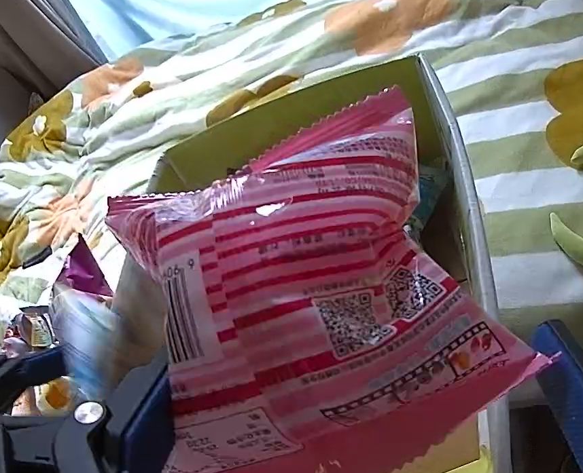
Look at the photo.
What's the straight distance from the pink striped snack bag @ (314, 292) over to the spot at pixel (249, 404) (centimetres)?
3.3 centimetres
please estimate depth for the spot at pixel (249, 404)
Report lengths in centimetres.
9.6 centimetres
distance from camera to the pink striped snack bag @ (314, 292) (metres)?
0.100 metres
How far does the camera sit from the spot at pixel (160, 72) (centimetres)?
109.2 centimetres
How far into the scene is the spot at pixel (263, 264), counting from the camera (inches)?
4.0 inches
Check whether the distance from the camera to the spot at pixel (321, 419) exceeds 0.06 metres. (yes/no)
Yes
